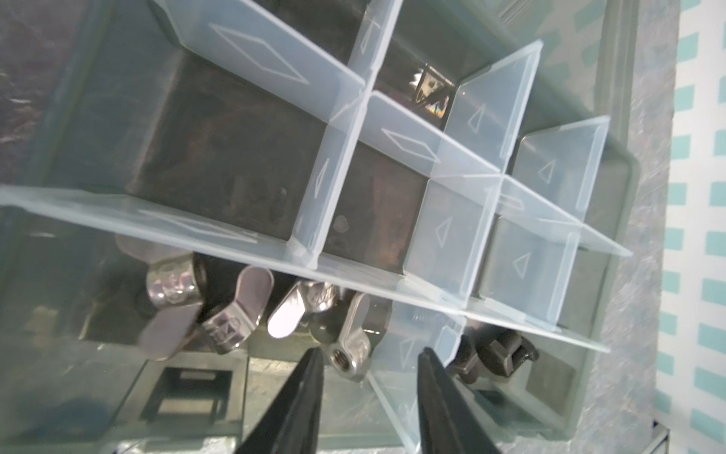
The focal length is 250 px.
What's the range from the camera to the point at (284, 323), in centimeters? 13.1
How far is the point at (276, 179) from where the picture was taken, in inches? 5.1
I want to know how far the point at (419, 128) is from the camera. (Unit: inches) 3.9
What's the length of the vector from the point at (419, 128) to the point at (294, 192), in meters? 0.071
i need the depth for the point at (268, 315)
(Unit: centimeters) 13.5
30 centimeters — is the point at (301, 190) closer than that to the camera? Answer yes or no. yes
